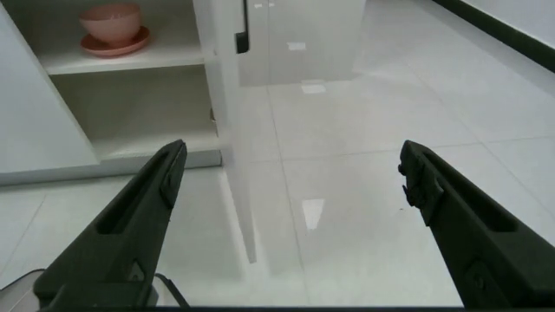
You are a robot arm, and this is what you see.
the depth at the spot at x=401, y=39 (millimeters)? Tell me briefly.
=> The spot at x=401, y=39 sits 1644 millimeters from the camera.
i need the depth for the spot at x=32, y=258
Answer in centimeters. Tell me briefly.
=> In this image, the depth of the spot at x=32, y=258 is roughly 76.3 centimeters.
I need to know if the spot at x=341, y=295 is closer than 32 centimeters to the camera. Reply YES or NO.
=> NO
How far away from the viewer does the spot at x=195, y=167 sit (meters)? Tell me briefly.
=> From the viewpoint of this photo, the spot at x=195, y=167 is 0.974 meters away.
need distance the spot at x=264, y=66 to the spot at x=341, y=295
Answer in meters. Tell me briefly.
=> The spot at x=341, y=295 lies at a distance from the spot at x=264, y=66 of about 0.988 meters.
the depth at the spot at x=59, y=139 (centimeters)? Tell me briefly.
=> The depth of the spot at x=59, y=139 is 78.1 centimeters.
